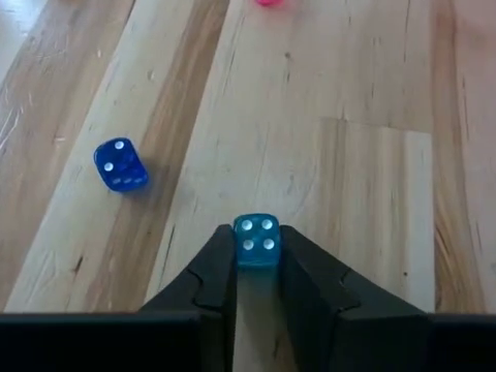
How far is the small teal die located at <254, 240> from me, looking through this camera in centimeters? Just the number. 9.7
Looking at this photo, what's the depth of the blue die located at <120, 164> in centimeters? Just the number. 10.6
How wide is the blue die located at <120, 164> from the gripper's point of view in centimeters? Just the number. 1.3
